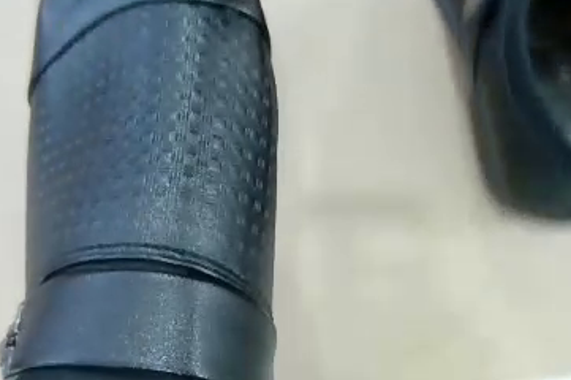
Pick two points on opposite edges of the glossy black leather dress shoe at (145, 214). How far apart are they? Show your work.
Actual size ≈ 6.1 cm
Edges: (27, 206), (272, 223)
Size in pixels = √((272 - 27)² + (223 - 206)²) = 246 px
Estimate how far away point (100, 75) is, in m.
0.135
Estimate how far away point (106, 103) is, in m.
0.133
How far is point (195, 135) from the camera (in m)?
0.129
